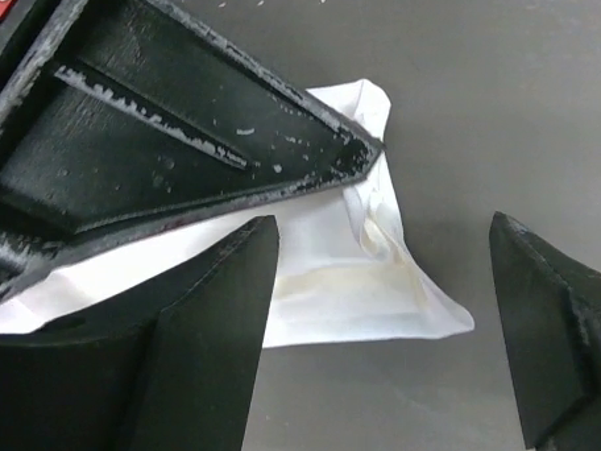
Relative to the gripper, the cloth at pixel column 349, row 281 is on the left.
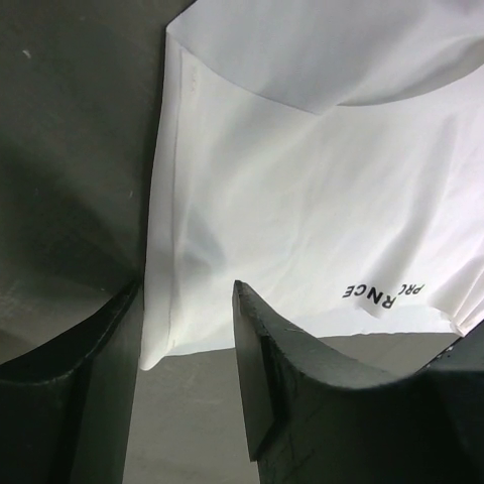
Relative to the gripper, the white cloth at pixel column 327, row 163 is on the right.
